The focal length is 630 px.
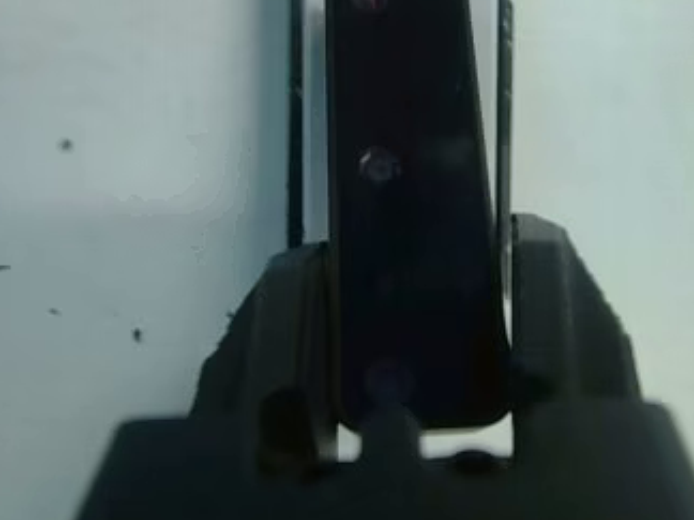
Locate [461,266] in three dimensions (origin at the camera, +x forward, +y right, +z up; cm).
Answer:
(10.0, 1.8, -0.1)

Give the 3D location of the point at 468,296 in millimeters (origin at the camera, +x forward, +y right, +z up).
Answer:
(98, 19, -6)

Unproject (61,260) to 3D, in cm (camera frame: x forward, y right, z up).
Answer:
(14.7, -6.3, 0.0)

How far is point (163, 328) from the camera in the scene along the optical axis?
0.492 feet

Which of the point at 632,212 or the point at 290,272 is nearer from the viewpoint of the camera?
the point at 290,272

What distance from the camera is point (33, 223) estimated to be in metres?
0.146

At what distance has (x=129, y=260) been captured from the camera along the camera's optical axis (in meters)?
0.149

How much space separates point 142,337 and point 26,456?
3.5 centimetres

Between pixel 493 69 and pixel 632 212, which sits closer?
pixel 493 69

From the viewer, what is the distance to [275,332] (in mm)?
86

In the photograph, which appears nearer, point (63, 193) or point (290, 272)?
point (290, 272)

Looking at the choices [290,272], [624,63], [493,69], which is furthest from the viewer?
[624,63]

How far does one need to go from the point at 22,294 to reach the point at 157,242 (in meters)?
0.030

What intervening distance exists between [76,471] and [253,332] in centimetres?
8.5

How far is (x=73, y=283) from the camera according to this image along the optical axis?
14.7 cm

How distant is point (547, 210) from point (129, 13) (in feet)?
0.364

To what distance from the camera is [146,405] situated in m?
0.149

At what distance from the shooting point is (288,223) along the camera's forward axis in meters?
0.148

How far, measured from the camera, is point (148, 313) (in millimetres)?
149

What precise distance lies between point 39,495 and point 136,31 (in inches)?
4.15

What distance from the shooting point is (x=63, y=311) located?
147 millimetres

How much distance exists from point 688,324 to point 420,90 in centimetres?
11.3

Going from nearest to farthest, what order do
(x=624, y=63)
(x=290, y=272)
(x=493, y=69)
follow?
(x=290, y=272), (x=493, y=69), (x=624, y=63)
